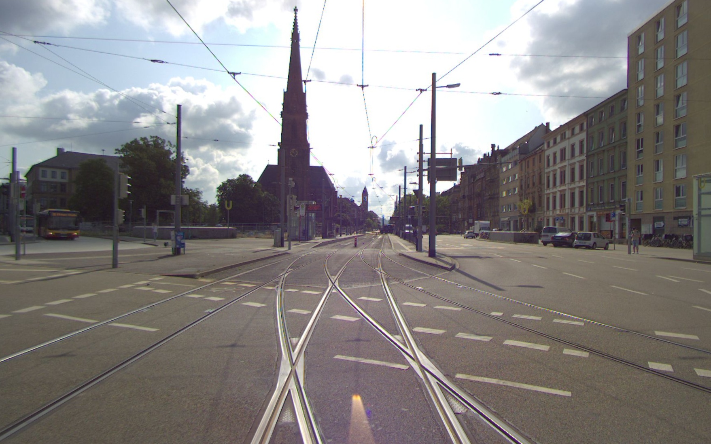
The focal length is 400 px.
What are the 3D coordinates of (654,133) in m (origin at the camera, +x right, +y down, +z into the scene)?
(30.87, -8.79, 40.60)

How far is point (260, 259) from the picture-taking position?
17083 millimetres

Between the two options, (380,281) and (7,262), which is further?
(7,262)

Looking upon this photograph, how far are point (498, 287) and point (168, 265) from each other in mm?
11431

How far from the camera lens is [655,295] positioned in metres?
8.74

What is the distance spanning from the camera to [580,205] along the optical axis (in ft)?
182

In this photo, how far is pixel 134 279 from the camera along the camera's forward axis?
11.1 m

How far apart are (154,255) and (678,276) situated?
71.8 feet

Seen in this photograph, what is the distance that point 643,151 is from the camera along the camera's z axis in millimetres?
41933

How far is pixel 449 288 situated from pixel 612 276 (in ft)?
20.0

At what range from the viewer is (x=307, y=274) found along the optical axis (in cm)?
1256

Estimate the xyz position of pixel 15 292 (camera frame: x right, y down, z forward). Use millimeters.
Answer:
(-7311, 1471, 8697)

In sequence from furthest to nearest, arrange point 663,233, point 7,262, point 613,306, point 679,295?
point 663,233
point 7,262
point 679,295
point 613,306

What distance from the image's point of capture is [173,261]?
17.0m

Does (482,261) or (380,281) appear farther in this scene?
(482,261)

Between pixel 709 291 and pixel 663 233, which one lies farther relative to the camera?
pixel 663 233

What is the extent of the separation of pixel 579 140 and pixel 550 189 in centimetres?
1122

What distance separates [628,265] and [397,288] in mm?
10960

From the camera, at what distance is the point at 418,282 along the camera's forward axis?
11.0 metres

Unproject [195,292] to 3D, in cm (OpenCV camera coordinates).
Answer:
(-368, 155, 922)

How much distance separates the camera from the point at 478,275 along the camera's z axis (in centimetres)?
1259

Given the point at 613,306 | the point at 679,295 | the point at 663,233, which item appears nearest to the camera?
the point at 613,306

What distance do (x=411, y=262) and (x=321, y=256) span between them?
226 inches
